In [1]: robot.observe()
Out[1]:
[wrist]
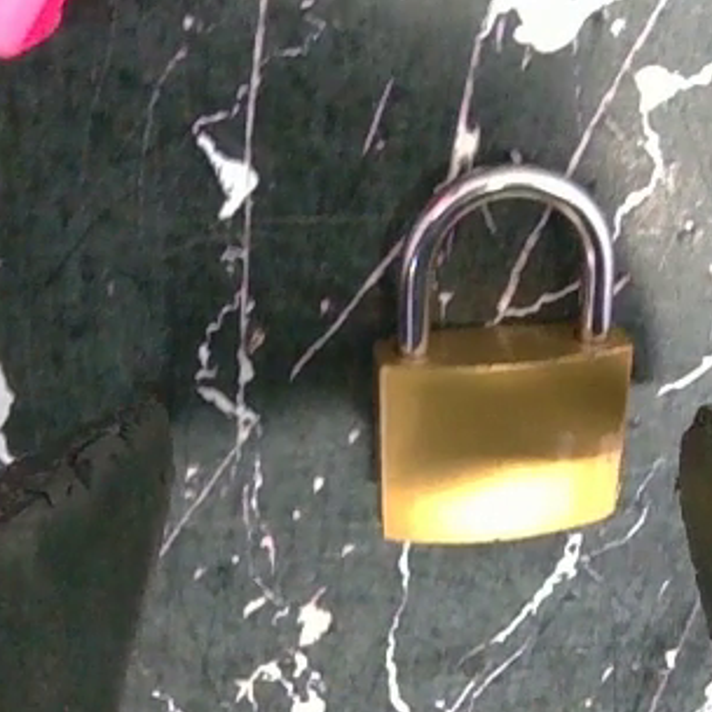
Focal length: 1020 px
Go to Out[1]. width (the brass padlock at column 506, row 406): 36 millimeters
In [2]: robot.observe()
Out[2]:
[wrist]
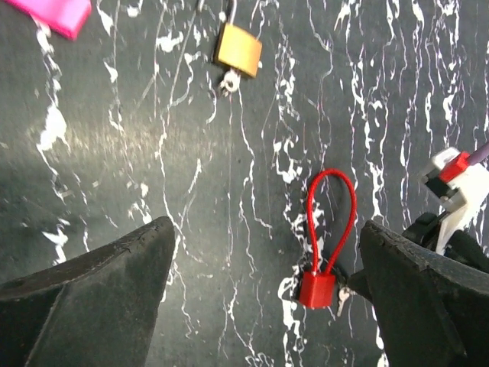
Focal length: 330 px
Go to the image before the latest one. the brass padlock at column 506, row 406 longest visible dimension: 57 millimeters
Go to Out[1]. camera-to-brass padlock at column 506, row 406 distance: 143 millimeters
